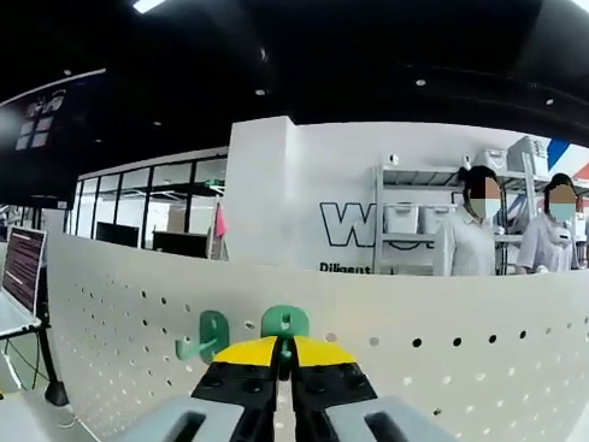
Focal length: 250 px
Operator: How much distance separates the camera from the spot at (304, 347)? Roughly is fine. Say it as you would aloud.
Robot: ten centimetres
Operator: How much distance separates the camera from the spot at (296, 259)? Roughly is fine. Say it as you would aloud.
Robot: two hundred sixty-nine centimetres
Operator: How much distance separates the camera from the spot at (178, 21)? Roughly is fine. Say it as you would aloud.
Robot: one hundred fifty-two centimetres
